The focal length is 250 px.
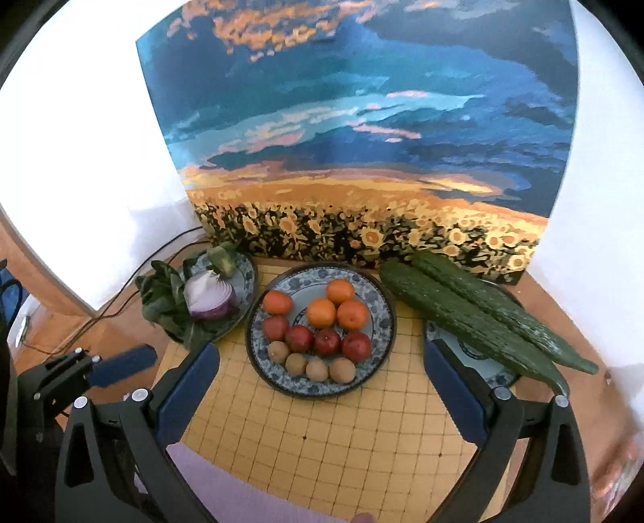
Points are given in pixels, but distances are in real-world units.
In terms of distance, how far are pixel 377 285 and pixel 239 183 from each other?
0.704ft

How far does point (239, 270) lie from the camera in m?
0.362

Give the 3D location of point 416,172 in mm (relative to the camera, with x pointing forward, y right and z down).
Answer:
(217, 92, -95)

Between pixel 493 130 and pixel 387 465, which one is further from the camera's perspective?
pixel 387 465

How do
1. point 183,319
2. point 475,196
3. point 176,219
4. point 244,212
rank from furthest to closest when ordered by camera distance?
1. point 176,219
2. point 244,212
3. point 183,319
4. point 475,196

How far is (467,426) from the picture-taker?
0.061 meters

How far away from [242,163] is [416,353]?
296mm

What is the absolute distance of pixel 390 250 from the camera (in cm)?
30.0

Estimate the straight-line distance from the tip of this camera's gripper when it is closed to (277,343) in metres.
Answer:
0.143

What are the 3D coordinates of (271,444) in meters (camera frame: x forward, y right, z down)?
(0.210, -0.055, 0.186)

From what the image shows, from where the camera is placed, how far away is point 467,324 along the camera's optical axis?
20.9 centimetres

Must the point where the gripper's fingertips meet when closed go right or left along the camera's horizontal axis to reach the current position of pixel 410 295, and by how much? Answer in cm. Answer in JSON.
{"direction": "right", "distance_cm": 8.9}

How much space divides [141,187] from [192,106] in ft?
0.659

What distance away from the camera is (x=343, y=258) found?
33.4 cm

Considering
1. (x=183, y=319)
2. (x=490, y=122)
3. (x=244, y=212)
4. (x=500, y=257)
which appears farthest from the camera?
(x=244, y=212)

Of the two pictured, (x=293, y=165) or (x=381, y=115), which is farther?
(x=293, y=165)

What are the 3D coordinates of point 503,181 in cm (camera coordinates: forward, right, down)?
(18.6, 18.0, -8.8)

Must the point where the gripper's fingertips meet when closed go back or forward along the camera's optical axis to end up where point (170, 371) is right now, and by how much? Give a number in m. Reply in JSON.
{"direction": "back", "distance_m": 0.055}

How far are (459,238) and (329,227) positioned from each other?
0.158 meters

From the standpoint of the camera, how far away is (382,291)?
11.19 inches

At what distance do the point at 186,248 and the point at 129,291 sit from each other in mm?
166

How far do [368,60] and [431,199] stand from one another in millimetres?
152

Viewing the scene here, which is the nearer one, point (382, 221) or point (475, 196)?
point (475, 196)

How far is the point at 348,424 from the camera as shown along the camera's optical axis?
0.215 meters

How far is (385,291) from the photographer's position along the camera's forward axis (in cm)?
28.3

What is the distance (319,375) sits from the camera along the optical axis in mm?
233

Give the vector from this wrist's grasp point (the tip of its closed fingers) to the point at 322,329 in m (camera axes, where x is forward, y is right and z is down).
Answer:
(0.124, -0.002, 0.026)
